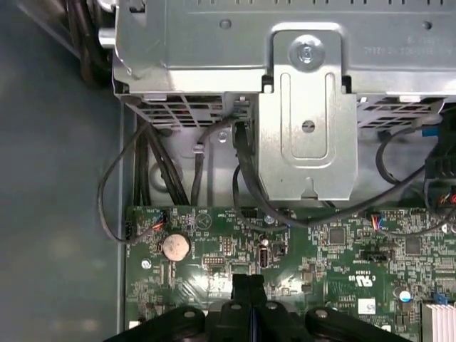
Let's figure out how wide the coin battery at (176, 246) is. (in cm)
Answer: 2.0 cm
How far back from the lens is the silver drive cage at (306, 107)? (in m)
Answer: 0.137 m
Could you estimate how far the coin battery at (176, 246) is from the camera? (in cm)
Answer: 21.1 cm
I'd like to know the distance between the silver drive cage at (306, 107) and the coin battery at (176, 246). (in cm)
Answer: 13.7 cm
